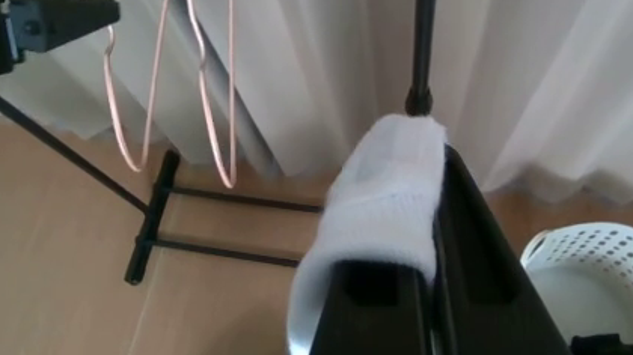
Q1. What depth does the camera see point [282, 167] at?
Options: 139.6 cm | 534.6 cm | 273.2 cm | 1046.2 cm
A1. 139.6 cm

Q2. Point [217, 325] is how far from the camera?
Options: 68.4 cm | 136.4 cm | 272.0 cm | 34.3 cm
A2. 136.4 cm

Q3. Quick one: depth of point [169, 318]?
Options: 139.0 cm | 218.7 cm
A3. 139.0 cm

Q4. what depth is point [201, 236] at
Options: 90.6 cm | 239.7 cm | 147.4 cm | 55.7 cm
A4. 147.4 cm

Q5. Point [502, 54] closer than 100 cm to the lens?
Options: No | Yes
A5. Yes

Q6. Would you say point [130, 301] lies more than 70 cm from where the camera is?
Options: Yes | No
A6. Yes

